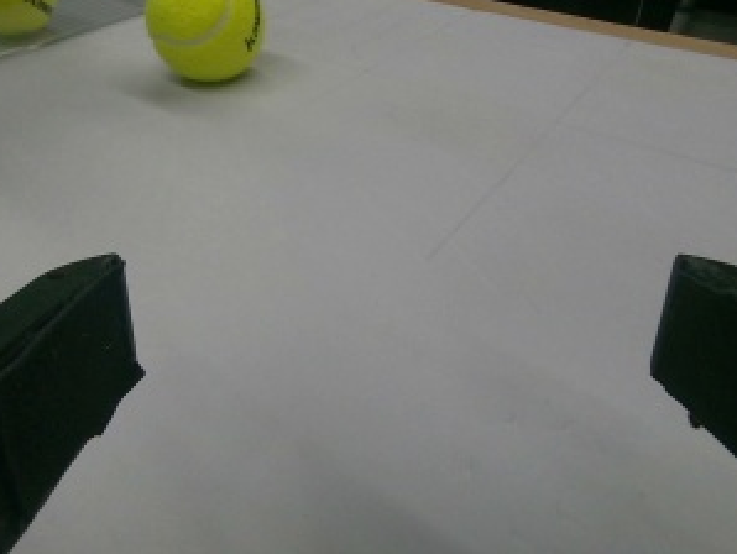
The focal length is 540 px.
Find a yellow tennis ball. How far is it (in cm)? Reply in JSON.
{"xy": [204, 21], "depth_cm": 28.0}
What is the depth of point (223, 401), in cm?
15.4
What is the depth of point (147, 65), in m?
0.342
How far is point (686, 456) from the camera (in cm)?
14.1
